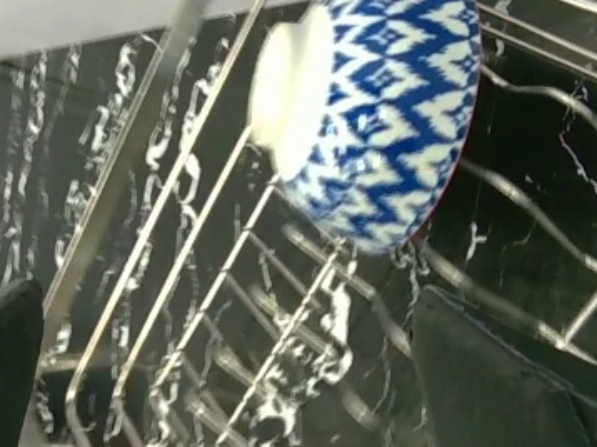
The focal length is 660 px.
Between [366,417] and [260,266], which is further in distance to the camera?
[260,266]

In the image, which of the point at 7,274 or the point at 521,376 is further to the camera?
the point at 7,274

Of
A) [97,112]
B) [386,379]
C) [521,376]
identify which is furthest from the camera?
[97,112]

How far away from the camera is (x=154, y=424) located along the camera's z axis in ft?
1.452

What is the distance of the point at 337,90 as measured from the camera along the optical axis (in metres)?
0.225

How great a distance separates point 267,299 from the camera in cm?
38.7

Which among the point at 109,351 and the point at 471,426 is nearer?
the point at 471,426

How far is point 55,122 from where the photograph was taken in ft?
1.954

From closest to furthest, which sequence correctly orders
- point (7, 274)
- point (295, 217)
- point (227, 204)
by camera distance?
point (295, 217) < point (227, 204) < point (7, 274)

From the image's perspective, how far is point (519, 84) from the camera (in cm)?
30.3

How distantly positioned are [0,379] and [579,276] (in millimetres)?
231

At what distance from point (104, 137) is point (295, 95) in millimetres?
336

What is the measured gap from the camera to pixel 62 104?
0.593m

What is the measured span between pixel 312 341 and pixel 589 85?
0.183 metres

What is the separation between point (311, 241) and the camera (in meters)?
0.371

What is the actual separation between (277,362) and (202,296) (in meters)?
0.079

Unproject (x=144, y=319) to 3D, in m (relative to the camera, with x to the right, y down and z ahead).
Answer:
(-0.112, 0.070, 0.465)

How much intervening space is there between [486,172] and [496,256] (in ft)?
0.126

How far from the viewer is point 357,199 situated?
0.235m

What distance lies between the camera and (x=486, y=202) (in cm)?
30.6

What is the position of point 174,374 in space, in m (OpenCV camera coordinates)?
(-0.084, 0.101, 0.434)

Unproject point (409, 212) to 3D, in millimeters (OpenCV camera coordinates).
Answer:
(38, -4, 235)

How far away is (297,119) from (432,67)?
51 mm
